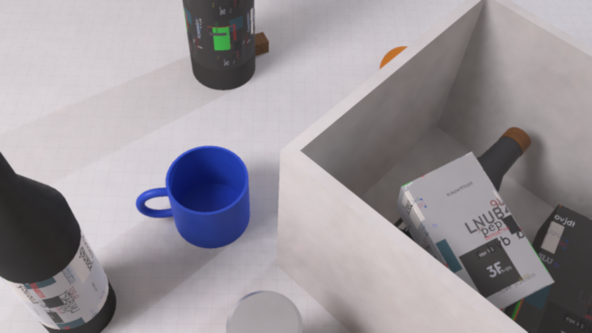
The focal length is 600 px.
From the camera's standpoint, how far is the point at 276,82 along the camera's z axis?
0.831m

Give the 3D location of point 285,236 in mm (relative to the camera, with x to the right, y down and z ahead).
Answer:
(-10, 70, 604)

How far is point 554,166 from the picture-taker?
0.691 m

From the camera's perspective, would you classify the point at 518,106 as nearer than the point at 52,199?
No

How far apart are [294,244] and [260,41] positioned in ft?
1.160

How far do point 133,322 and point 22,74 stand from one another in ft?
1.307

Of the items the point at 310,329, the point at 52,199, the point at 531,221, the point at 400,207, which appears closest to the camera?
the point at 52,199

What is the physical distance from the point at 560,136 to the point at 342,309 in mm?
303

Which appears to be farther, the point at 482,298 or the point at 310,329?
the point at 310,329

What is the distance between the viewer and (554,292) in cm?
60.2

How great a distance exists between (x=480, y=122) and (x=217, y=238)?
1.128ft

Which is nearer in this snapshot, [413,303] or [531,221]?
[413,303]

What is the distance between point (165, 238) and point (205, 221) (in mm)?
84

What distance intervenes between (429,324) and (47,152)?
0.511 m

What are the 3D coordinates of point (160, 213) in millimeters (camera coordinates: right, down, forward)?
(-153, 53, 681)

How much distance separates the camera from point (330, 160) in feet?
1.855

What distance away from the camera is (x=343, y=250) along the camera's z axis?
1.724 ft

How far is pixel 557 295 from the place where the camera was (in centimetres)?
60.0

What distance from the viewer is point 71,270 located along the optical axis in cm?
51.4

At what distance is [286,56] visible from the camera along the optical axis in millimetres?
860

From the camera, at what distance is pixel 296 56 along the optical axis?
86.0 centimetres

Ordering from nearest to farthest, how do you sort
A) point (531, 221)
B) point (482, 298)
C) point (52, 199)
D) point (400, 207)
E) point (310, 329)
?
point (482, 298) → point (52, 199) → point (400, 207) → point (310, 329) → point (531, 221)

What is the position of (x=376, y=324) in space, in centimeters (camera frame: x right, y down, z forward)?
(7.6, 15.0, 57.3)
